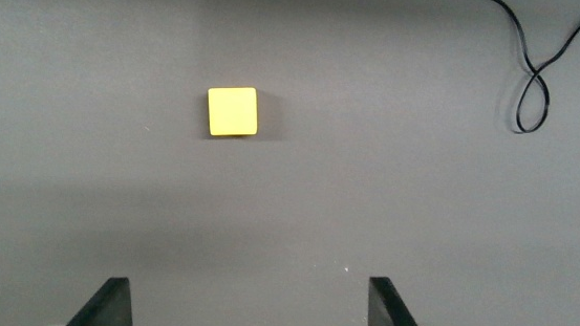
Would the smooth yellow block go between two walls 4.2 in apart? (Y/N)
Y.
